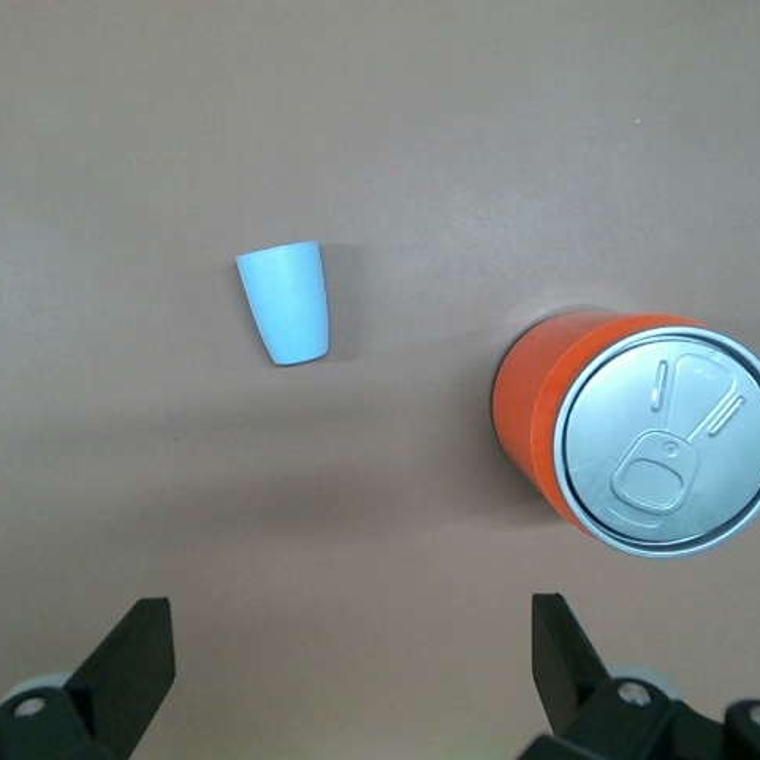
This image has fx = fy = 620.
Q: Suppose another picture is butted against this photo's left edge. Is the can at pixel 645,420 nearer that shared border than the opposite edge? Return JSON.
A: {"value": "no"}
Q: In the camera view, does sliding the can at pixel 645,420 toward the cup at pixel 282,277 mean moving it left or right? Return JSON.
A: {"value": "left"}
